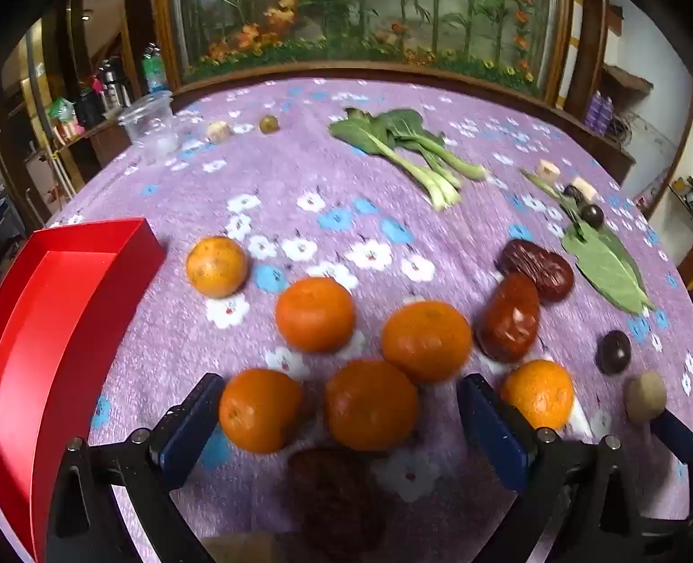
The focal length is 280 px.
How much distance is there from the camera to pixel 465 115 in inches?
14.32

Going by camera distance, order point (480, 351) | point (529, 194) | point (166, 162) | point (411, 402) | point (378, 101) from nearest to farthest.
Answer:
point (411, 402) < point (480, 351) < point (529, 194) < point (166, 162) < point (378, 101)

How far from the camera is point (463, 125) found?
0.33 m

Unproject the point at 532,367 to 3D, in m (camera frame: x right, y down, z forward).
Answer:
(0.076, 0.034, 0.089)

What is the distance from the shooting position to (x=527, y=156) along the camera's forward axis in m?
0.28

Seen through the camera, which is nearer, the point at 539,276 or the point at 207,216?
the point at 539,276

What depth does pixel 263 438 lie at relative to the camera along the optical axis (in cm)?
7.8

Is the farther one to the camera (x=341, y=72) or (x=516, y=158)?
(x=341, y=72)

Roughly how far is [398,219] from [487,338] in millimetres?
98

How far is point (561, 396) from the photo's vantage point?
76mm

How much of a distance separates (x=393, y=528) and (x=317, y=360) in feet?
0.26

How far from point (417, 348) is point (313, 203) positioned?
5.17 inches

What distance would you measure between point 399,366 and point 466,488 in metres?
0.06

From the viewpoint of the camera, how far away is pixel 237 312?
0.13 meters

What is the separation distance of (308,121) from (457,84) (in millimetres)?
1001

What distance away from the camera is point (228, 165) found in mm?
235

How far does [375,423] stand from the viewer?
0.264 feet

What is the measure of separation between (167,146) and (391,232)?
0.32 metres

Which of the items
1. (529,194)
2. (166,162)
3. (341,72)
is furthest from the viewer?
(341,72)

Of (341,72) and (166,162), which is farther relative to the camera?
(341,72)

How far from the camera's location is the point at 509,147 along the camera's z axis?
0.965ft

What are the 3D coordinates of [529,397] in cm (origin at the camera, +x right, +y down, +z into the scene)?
(7.0, 4.3, 8.0)

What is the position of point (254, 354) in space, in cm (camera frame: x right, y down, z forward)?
(-4.2, 3.3, 11.8)
